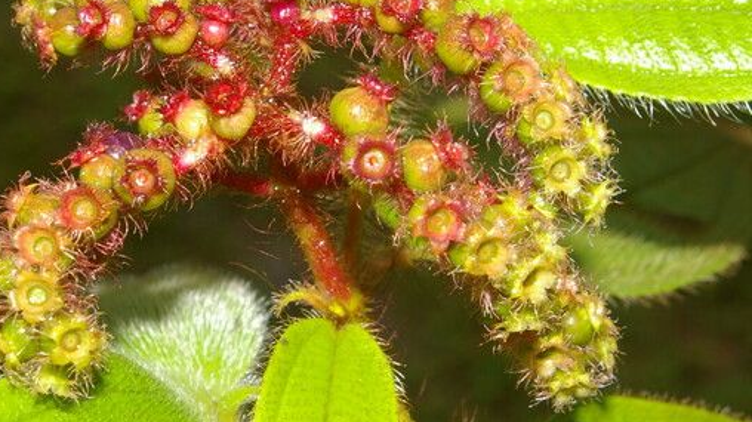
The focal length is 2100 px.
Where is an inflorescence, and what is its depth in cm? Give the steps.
Pixel: (280, 141)
Edges: (40, 61), (613, 181)
Apparent size = √((613 - 40)² + (181 - 61)²) = 585 px
Actual size ≈ 4.9 cm
Distance = focal length × actual size / apparent size = 2100 × 4.9 / 585 = 17.6 cm
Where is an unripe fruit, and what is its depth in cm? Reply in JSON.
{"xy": [147, 179], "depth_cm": 17.0}
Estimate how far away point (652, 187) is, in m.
0.253
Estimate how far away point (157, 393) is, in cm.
18.7
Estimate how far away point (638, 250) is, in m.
0.235
